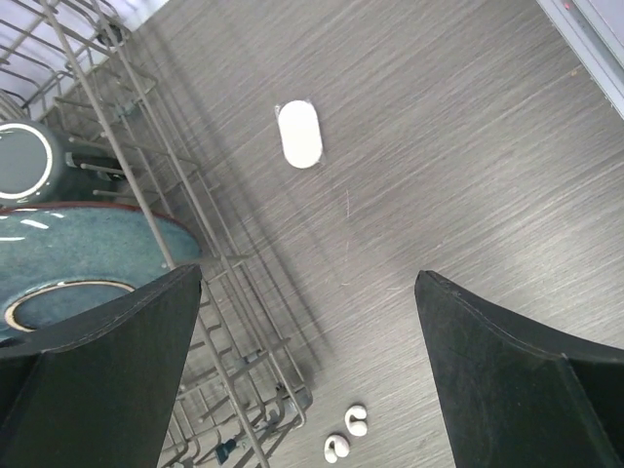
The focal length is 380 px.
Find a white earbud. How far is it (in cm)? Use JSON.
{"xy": [356, 414], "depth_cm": 37.6}
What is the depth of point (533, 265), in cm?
33.8
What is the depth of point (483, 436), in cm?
9.1
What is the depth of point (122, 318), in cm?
9.0
